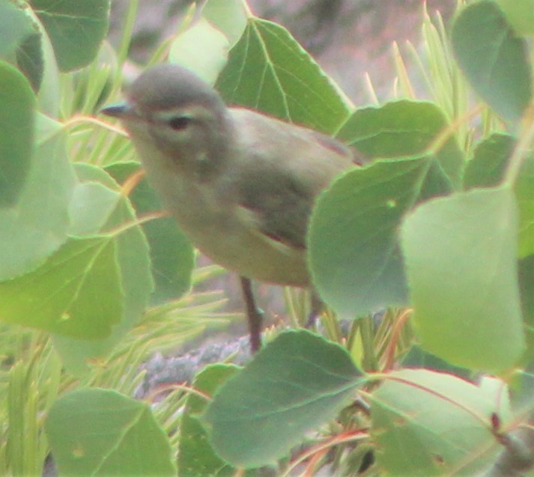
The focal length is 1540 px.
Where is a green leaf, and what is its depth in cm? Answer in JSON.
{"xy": [126, 266], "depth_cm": 35.4}
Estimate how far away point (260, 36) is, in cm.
38.4
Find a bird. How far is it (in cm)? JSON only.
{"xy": [231, 175], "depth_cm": 44.8}
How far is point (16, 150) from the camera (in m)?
0.315
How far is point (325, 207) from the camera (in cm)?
32.3
